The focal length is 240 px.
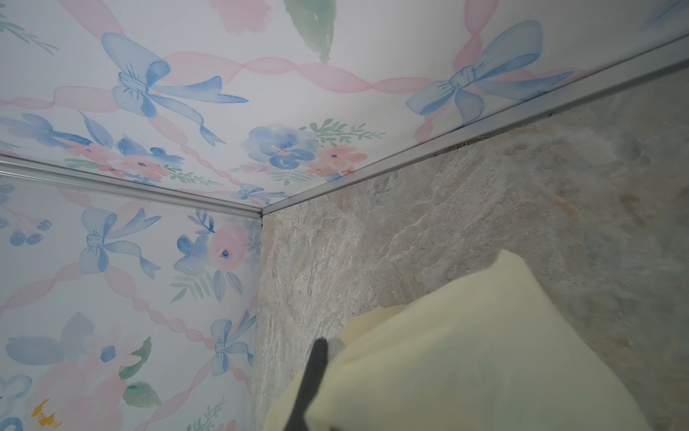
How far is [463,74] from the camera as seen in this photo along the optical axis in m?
0.284

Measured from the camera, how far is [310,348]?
52.7 centimetres

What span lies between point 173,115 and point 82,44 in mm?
118

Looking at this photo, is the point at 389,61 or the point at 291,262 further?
the point at 291,262

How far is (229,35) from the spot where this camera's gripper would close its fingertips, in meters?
0.288

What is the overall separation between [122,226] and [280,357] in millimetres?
501

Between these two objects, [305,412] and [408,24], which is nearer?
[305,412]

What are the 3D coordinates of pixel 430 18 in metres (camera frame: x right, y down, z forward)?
(0.099, -0.173, 0.226)

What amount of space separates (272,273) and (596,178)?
25.53 inches

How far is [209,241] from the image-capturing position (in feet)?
2.432

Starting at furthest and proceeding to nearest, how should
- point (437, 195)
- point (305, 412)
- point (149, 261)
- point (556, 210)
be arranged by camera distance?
point (149, 261) → point (437, 195) → point (556, 210) → point (305, 412)

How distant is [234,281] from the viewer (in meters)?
0.769

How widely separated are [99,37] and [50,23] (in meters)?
0.040

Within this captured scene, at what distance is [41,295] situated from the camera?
0.497m

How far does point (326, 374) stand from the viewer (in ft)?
0.241

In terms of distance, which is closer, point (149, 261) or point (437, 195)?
point (437, 195)

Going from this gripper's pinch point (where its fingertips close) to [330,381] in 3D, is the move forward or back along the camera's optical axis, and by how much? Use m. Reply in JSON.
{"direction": "back", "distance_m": 0.023}

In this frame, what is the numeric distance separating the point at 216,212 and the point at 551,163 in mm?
780

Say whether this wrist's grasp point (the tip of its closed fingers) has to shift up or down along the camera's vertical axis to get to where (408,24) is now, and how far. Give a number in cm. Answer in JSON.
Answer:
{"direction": "up", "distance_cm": 22.2}

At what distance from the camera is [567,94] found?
0.281m

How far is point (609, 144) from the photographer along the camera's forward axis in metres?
0.243

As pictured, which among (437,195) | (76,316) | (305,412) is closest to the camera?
(305,412)

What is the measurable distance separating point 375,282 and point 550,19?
1.197 feet

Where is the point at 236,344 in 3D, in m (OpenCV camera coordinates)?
(-0.274, 0.368, 0.742)

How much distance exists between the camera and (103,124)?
1.287 ft

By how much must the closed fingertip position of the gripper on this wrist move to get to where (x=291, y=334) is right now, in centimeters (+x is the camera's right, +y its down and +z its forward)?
(-8.3, 21.6, 48.9)

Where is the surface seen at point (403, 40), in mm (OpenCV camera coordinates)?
(79, -169, 248)
